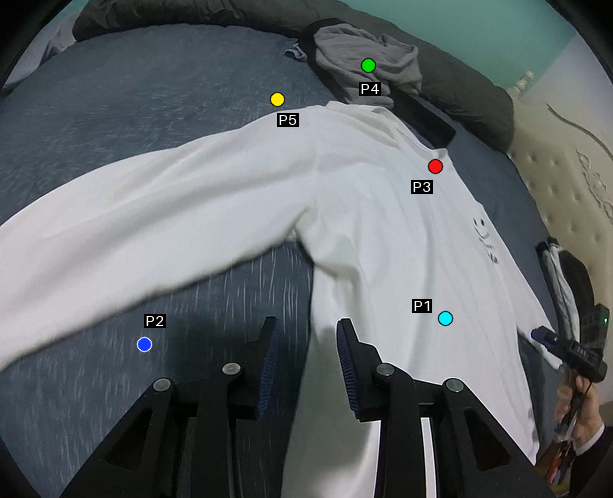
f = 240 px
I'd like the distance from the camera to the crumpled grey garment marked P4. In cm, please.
33.7 cm
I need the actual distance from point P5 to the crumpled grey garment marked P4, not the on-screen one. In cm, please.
24.8 cm
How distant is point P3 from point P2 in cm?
43.4 cm
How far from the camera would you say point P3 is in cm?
33.1 cm
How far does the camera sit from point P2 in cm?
10.6 cm
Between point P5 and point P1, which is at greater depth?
point P5
